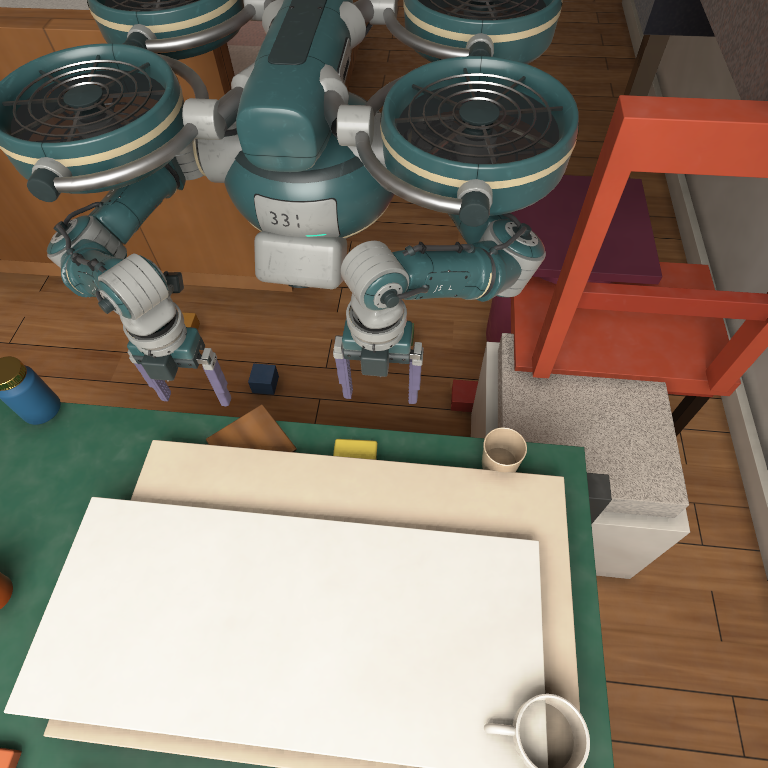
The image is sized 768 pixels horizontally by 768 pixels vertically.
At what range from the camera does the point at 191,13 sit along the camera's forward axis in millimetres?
851

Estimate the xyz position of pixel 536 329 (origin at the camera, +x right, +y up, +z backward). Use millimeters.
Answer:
(396, 142, -1483)

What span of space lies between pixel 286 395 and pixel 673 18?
1.53 metres

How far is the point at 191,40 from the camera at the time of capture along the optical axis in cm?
84.7

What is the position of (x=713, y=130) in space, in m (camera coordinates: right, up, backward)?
(0.482, 0.371, -0.834)

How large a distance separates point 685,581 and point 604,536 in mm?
453

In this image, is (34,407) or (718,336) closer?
(34,407)

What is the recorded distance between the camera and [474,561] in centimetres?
83.7

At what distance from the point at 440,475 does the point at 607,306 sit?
21.19 inches

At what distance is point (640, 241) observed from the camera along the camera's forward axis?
1553 mm

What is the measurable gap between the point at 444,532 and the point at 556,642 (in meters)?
0.21

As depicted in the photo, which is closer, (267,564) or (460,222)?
(460,222)

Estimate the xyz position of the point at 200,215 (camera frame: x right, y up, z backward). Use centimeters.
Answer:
(-57.3, 52.6, -178.1)

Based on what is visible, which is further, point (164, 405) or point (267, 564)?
point (164, 405)

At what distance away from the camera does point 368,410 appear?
76.38 inches

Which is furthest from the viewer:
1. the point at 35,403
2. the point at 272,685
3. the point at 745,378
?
the point at 745,378

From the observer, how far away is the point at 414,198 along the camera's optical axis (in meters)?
0.64

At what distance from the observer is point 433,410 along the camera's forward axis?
1.94m

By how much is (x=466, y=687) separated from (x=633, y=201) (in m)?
1.42

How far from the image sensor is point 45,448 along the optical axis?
3.371 ft

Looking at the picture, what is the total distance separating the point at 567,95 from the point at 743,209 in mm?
1647

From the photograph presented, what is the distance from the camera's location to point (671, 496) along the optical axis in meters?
1.25

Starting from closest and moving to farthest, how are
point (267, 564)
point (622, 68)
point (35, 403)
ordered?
1. point (267, 564)
2. point (35, 403)
3. point (622, 68)
